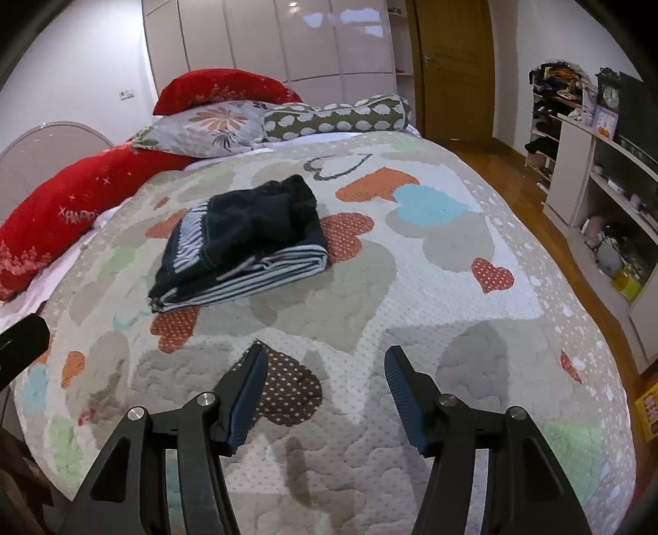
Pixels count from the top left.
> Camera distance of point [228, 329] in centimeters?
19.5 cm.
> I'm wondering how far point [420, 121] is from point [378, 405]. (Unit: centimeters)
About 285.1 cm, straight-line.
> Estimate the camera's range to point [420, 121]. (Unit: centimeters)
Its depth is about 213.9 cm.
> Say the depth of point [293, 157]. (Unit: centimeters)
Looks like 48.7 cm.
